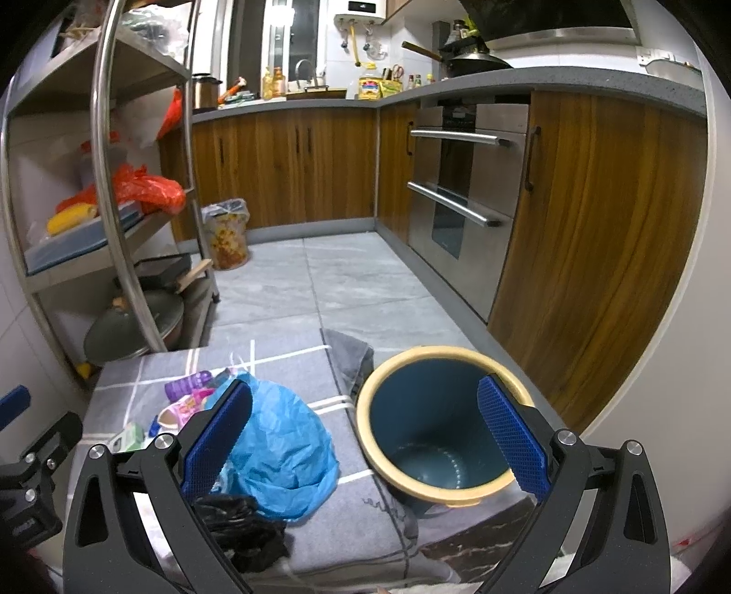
how far away is the spot at (321, 374) from the spot at (237, 362)
[A] 0.106 meters
[B] 0.071 meters
[C] 0.047 meters
[D] 0.159 meters
D
i need the depth for the spot at (395, 101)
[A] 0.998 meters
[B] 0.557 meters
A
How far is the spot at (395, 101) from the spot at (262, 418)?
[A] 1.257 meters
[B] 0.856 meters
A
The spot at (262, 418) or the spot at (237, 362): which one is nearer the camera?
[A] the spot at (262, 418)
[B] the spot at (237, 362)
A
The spot at (345, 401) nearer to the lens than the spot at (273, 500)?
[A] No
[B] Yes
A
Give an estimate of the distance between the spot at (273, 500) and the spot at (345, 401).
[A] 0.088 meters
[B] 0.188 meters
B
More than 0.5 meters between the camera and the spot at (460, 305)?
[A] Yes
[B] No
A
